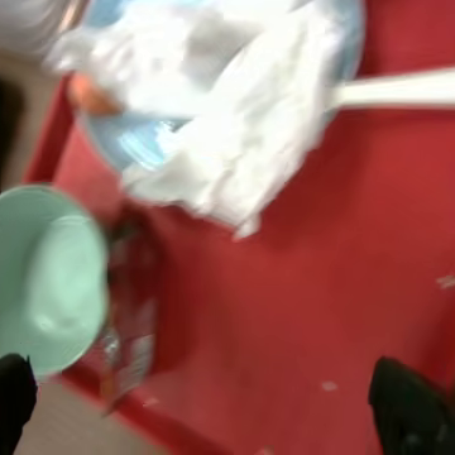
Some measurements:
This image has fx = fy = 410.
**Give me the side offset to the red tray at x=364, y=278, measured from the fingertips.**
Right 9.5 centimeters.

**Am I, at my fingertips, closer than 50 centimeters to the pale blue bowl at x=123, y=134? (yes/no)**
Yes.

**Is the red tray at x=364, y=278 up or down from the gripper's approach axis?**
Down.

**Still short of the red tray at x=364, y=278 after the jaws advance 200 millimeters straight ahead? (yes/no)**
No.

